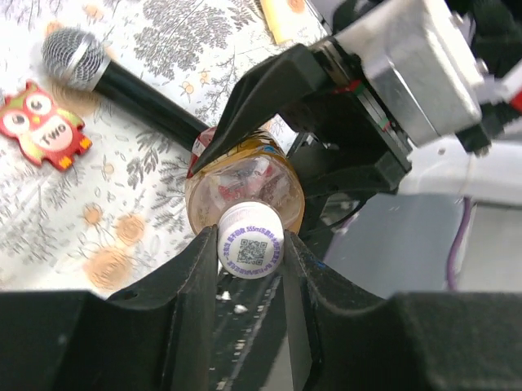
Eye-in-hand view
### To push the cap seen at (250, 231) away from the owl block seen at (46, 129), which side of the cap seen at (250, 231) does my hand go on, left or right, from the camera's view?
left

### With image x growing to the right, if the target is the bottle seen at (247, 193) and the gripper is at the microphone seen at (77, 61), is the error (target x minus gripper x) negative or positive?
positive

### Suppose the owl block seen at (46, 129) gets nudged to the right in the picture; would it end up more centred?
yes

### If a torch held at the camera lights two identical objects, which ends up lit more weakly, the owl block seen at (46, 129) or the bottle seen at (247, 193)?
the owl block

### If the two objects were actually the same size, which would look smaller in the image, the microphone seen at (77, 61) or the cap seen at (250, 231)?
the microphone

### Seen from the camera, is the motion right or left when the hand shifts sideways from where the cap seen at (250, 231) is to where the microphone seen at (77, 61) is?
left

